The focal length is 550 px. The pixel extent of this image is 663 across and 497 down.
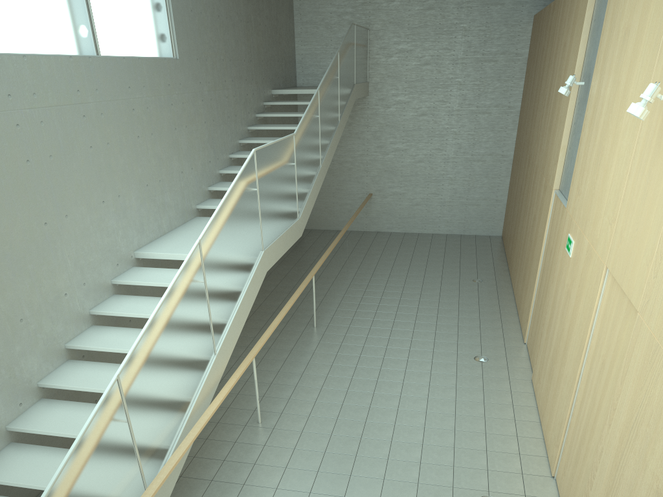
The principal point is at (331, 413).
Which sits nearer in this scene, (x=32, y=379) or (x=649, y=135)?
(x=649, y=135)

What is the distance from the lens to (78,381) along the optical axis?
499cm

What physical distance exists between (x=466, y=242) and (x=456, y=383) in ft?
21.3

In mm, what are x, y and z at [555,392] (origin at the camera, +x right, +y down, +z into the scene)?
(2204, -202, 5404)

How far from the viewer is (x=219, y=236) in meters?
4.86

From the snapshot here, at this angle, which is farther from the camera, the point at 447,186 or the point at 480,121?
the point at 447,186

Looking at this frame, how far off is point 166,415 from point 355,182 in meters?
10.1

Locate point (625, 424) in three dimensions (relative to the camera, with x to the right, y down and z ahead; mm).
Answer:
(1804, 72, 3371)

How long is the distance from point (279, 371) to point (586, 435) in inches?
156

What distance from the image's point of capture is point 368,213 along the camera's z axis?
12.9m

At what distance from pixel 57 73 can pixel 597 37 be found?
16.8 feet

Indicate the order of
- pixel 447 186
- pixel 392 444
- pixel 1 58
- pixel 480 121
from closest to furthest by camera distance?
pixel 1 58
pixel 392 444
pixel 480 121
pixel 447 186

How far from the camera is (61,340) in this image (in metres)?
5.24

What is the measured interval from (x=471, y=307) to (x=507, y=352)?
166cm

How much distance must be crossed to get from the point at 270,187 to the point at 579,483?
438cm

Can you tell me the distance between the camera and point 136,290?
21.2 ft

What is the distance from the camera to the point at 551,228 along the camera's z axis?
6627 mm

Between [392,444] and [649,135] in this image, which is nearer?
[649,135]

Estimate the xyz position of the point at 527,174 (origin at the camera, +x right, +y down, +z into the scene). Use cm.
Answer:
(326, -397, 916)

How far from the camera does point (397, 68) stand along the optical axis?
11312 millimetres

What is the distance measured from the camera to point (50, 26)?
478 centimetres

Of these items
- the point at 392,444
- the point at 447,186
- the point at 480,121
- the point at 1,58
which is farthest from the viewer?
the point at 447,186

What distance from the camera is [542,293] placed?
6.81 m
